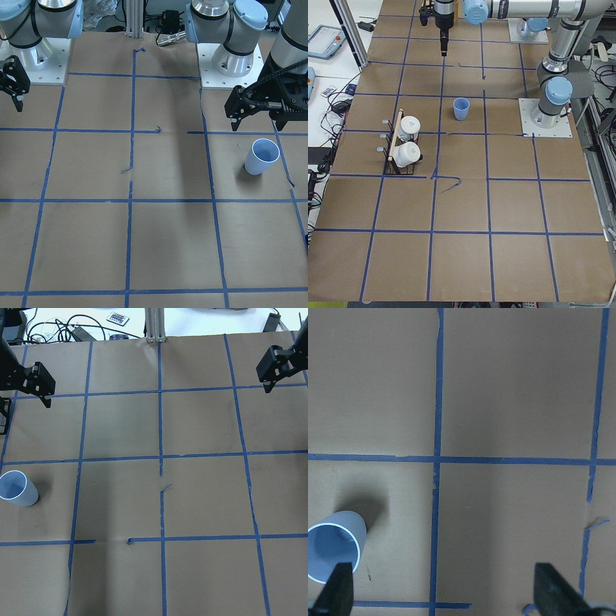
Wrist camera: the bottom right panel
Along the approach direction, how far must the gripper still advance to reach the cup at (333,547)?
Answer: I'd say 28.0 cm.
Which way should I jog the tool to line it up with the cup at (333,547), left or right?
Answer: Looks like left.
